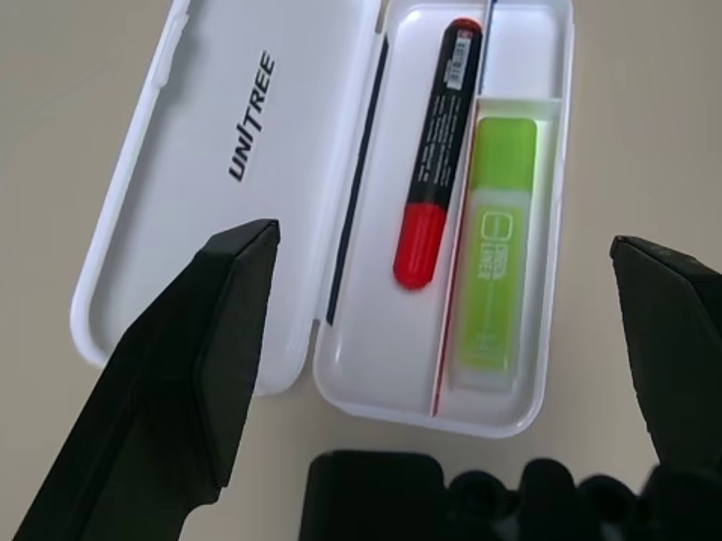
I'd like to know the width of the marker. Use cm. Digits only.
1.8
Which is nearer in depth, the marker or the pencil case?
pencil case
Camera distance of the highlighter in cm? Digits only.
23.3
